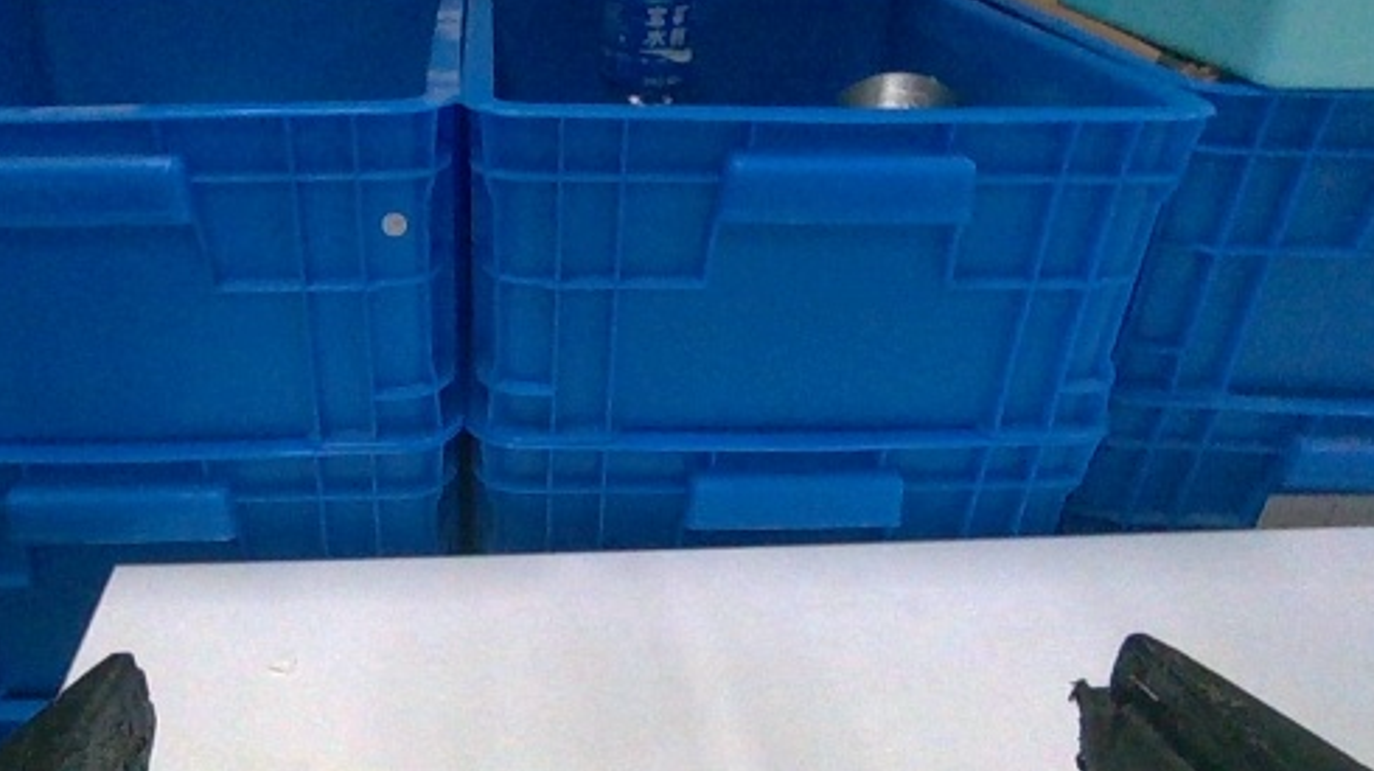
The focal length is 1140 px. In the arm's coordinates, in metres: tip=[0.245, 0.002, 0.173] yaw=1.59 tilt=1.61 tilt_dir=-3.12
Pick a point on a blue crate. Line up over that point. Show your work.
Blue crate: pixel (71, 203)
Spot straight below the gripper: below the image
Offset right in the image ~ -0.186 m
Offset up in the image ~ 0.356 m
Image right, in the arm's axes = (cos(yaw), sin(yaw)) = (cos(1.59), sin(1.59)) = (-0.019, 1.000)
Image up, in the arm's axes = (-sin(yaw), cos(yaw)) = (-1.000, -0.019)
Move = offset right * image right + offset up * image up = -0.186 * (-0.019, 1.000) + 0.356 * (-1.000, -0.019) = (-0.352, -0.193) m
Goal = tip + move = (0.245, 0.002) + (-0.352, -0.193) = (-0.107, -0.191) m
Distance to move = sqrt((-0.352)**2 + (-0.193)**2) = 0.401 m
Lined up to begin with (within 0.02 m)? 0.401 >= 0.02, so no
